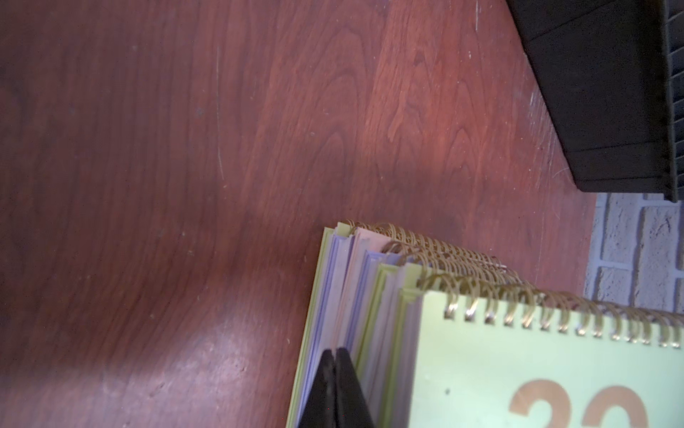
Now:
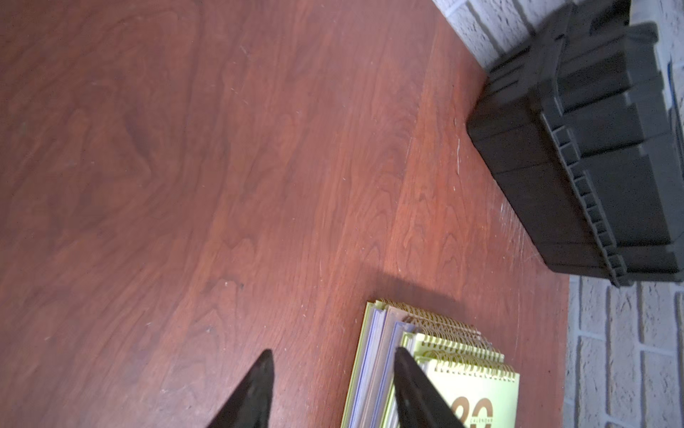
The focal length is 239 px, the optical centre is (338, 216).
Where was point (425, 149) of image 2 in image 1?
out of view
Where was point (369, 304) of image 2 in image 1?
[327, 230]
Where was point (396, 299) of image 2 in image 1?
[376, 222]
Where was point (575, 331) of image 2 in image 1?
[595, 262]
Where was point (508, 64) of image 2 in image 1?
out of view
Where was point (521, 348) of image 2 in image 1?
[540, 284]
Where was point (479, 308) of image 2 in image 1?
[496, 236]
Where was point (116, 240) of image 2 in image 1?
out of view
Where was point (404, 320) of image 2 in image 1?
[386, 249]
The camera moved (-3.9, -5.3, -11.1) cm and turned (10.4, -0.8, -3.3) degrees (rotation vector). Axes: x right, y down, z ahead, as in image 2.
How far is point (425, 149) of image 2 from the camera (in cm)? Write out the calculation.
Same point in image 1: out of view, so can't triangulate
Estimated depth ≈ 32.6 cm
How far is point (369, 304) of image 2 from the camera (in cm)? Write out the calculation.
Same point in image 1: (327, 230)
Lens distortion: small
Corrected for the turn = (327, 230) rotated by (-10.4, 0.8, 3.3) degrees = (328, 274)
Shift in x = 328 - 369 = -41 px
Pixels from centre = 328 - 338 = -10 px
Depth = (focal length * move right - pixels from centre * move ahead) / shift = (239 * (-3.9) - (-10) * (-11.1)) / (-41) = (-932.1 - 111) / (-41) = -1043.1 / (-41) = 25.4 cm
